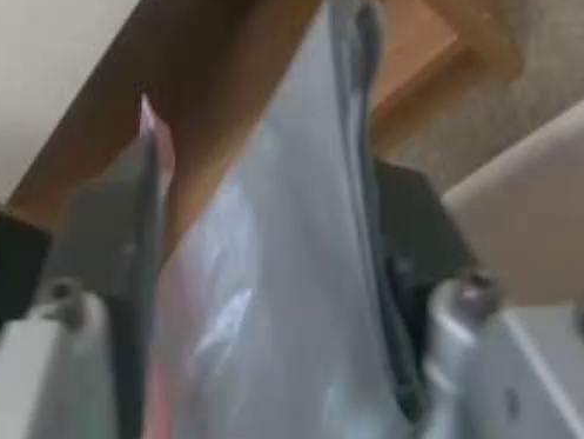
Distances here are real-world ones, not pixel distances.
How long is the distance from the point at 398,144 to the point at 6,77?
356 millimetres

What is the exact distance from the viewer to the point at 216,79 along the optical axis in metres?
0.689

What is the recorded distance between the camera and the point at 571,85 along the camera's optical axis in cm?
46.9

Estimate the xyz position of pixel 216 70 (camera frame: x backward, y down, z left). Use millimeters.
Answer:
(-695, -138, 94)

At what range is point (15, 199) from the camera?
53.3 centimetres

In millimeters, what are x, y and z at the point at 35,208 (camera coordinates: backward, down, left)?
(-552, -7, 263)

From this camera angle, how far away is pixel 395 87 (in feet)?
1.652

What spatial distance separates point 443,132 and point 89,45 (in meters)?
0.316

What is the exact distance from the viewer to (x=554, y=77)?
480 mm

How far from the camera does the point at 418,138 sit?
21.79 inches

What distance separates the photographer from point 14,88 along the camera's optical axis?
421mm

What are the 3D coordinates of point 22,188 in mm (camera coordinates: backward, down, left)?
(-540, -22, 272)

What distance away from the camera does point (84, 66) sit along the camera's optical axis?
417mm

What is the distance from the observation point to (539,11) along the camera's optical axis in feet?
1.634
